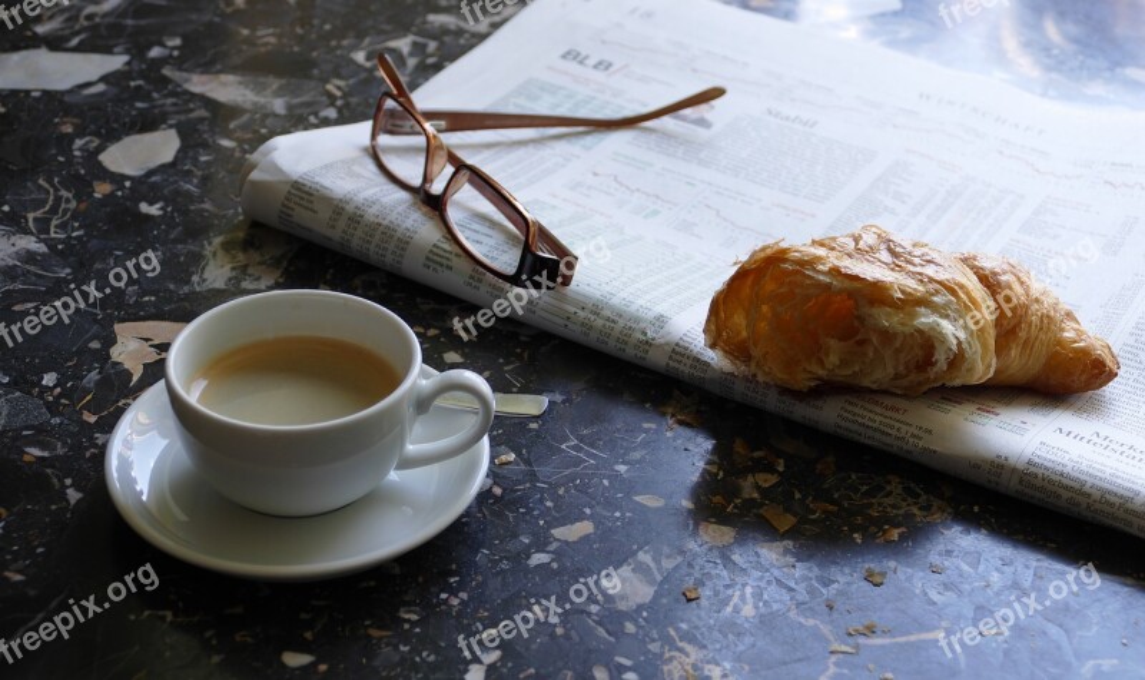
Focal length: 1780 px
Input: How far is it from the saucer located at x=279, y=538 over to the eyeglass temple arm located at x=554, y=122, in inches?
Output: About 12.8 inches apart.
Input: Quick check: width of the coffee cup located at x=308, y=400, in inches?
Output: 3.0 inches wide.
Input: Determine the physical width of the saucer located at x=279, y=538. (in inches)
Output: It's about 4.6 inches across.
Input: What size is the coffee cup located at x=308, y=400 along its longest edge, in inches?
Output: Roughly 4.3 inches at its longest.
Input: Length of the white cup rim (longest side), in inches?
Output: Looks like 3.3 inches.
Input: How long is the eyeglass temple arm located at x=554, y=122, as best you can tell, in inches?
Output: Somewhere around 5.6 inches.
